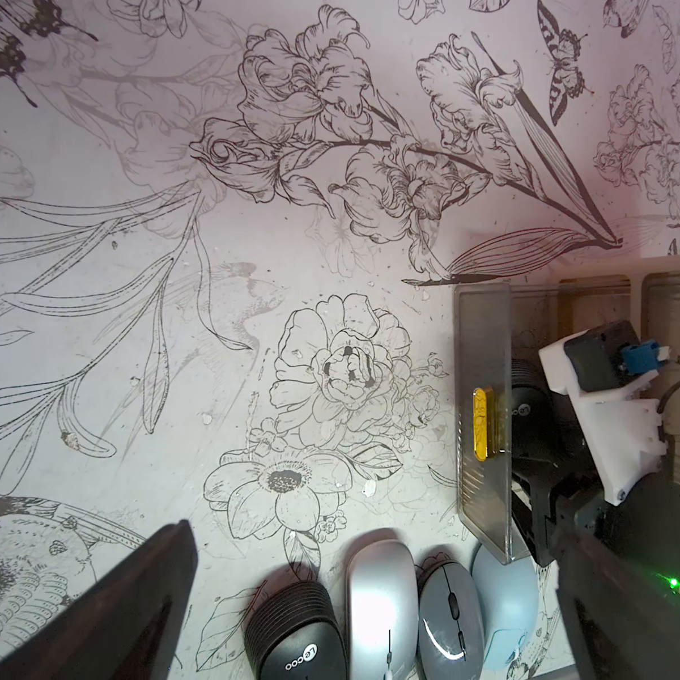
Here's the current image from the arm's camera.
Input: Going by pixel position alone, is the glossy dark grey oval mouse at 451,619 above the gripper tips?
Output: no
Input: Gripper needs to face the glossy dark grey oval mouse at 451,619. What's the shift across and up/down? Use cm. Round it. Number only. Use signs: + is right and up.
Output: (6, -23)
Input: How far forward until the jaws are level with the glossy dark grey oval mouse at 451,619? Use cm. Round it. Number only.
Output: 11
